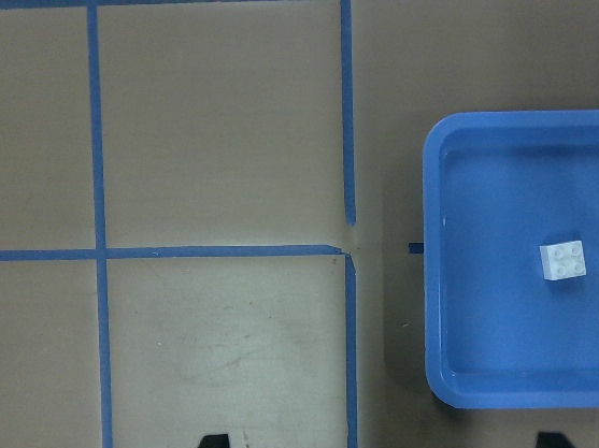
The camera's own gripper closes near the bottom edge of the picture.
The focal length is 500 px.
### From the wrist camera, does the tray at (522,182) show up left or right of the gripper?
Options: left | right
right

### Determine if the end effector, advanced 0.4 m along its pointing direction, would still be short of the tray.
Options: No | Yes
No

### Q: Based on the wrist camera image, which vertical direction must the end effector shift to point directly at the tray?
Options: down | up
up

